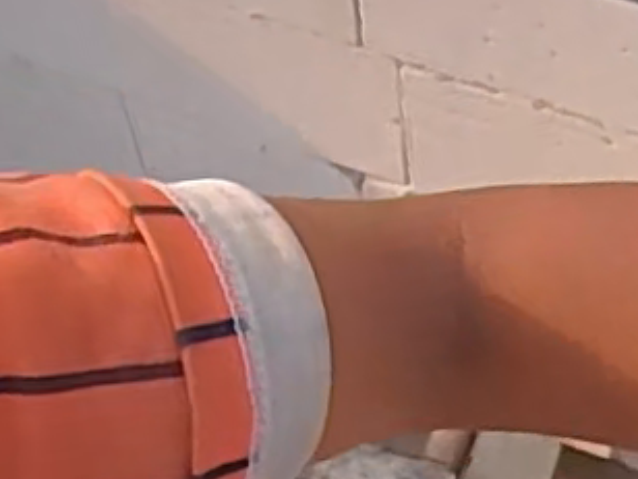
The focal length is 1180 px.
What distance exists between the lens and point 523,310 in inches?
11.57

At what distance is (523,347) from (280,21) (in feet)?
3.212

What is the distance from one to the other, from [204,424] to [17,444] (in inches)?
1.48

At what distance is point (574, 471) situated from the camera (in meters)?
1.729

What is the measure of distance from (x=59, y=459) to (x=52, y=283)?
3.6 centimetres

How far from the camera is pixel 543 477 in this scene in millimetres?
1491

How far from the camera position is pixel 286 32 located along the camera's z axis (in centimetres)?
124.9

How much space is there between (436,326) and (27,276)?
10.3 cm

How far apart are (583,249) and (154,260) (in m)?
0.105

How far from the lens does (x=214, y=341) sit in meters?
0.257

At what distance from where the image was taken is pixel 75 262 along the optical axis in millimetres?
253

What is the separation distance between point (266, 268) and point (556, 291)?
0.074 meters

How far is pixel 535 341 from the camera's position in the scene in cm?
29.4

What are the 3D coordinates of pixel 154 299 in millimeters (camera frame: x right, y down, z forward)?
(-34, 13, 257)

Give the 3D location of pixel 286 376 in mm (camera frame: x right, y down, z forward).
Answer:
(-7, 30, 263)

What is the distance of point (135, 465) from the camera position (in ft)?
0.844

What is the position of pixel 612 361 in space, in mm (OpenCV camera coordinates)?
(74, 31, 289)

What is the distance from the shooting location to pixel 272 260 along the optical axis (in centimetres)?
27.3

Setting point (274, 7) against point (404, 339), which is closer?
point (404, 339)
